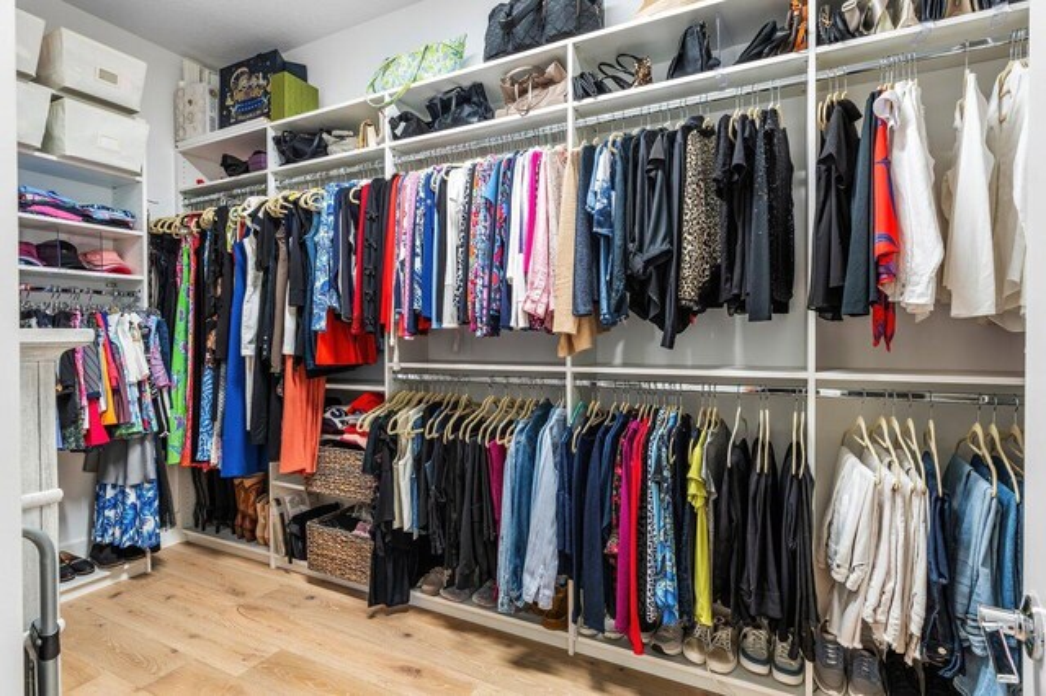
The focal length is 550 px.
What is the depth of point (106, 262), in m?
2.826
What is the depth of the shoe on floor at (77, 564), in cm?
268.2
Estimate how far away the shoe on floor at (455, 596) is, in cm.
246.1
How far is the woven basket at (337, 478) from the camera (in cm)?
267.0
